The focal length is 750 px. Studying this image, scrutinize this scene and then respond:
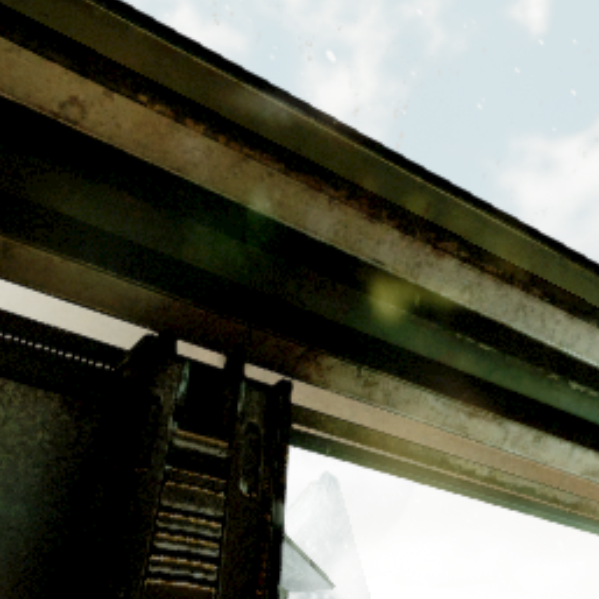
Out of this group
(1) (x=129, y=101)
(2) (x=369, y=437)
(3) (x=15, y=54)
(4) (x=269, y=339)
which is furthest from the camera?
(2) (x=369, y=437)

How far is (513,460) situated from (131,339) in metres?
1.03

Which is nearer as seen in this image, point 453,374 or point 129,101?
point 129,101

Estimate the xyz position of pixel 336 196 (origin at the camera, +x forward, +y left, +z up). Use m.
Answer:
(1.55, -0.08, 0.22)

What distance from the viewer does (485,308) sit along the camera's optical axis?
1766 millimetres

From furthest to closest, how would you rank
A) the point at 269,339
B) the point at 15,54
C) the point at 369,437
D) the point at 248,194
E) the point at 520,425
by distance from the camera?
the point at 520,425 → the point at 369,437 → the point at 269,339 → the point at 248,194 → the point at 15,54

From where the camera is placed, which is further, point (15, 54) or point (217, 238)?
point (217, 238)

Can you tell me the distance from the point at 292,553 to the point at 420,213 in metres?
1.23

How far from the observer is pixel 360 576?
75.8 m

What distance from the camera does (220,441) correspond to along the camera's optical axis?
4.56ft

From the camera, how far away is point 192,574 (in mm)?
1261

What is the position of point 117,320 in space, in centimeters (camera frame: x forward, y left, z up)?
(147, 34, -3)

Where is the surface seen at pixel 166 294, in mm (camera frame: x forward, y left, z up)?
(1487, 250, 17)

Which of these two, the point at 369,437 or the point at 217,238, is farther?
the point at 369,437

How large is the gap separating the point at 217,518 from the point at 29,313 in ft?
1.63

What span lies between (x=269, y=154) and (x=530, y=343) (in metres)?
0.84

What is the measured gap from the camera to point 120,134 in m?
1.37

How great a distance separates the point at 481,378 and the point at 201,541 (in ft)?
2.70

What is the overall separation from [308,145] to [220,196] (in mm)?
208

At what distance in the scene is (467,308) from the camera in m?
1.75

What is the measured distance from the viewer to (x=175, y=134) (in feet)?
4.61

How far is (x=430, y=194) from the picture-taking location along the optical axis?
163 centimetres

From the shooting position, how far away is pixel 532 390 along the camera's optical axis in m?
1.88
